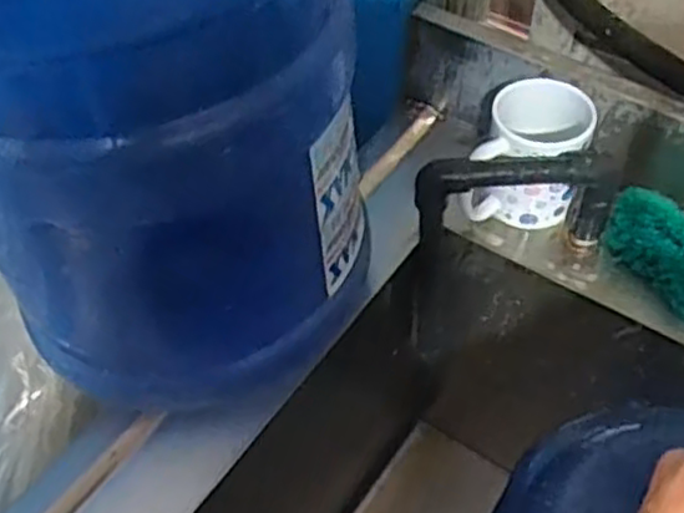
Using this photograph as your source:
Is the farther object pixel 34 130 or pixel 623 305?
pixel 623 305

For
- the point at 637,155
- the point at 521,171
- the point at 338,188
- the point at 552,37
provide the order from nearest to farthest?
the point at 338,188 → the point at 521,171 → the point at 637,155 → the point at 552,37

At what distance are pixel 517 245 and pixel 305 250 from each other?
259 millimetres

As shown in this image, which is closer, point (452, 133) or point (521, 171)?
point (521, 171)

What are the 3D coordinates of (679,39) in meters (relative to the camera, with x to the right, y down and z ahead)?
(0.304, -0.196, 0.717)

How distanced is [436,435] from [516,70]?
431 millimetres

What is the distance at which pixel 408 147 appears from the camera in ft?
2.48

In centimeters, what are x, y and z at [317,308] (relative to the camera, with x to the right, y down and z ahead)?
(-1.7, 3.5, 54.7)

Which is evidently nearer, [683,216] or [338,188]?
[338,188]

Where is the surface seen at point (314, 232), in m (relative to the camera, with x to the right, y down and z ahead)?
(-0.017, -0.015, 0.501)

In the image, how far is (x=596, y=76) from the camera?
641mm

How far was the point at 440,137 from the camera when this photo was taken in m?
0.77

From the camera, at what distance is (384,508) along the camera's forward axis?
879 millimetres

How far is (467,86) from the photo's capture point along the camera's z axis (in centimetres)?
72.6

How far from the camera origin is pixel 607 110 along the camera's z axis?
642 millimetres

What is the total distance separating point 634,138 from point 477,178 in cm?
18.7

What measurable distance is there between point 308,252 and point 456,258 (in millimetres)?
220

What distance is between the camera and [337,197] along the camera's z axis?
510 mm

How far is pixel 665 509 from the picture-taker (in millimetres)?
336

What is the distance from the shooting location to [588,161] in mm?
591

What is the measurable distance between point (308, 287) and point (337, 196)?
6.4cm

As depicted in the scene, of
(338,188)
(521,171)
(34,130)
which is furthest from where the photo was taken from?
(521,171)

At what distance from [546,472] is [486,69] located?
37.1cm
